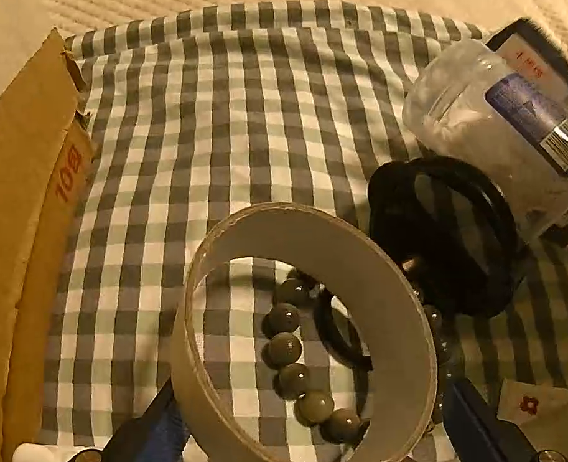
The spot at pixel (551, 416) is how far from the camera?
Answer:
~4.4 in.
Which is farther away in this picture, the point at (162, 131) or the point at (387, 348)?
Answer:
The point at (162, 131).
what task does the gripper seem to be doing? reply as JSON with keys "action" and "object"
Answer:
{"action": "grasping or positioning around", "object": "cardboard-looking ring"}
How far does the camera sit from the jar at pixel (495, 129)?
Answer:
~5.2 in.
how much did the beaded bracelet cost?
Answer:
Can't tell the bracelet's price from a photo.
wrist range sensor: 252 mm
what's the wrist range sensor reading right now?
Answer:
252 mm
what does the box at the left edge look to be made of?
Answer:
brown cardboard
